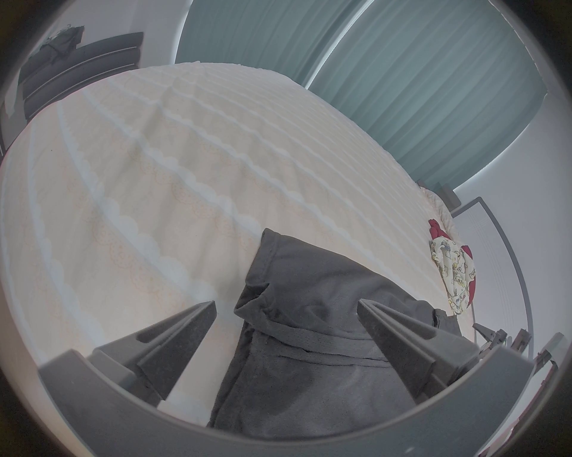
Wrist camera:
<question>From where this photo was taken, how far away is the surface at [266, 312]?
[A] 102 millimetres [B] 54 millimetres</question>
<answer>A</answer>
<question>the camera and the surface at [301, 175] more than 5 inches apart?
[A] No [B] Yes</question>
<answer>B</answer>
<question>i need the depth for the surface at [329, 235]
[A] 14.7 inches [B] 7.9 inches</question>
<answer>B</answer>
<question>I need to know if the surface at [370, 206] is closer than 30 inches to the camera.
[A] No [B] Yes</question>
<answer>B</answer>
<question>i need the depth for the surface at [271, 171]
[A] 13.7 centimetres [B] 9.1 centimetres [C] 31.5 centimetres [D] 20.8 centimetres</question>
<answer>D</answer>
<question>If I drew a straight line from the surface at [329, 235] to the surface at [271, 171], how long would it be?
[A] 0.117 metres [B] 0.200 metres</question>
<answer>A</answer>
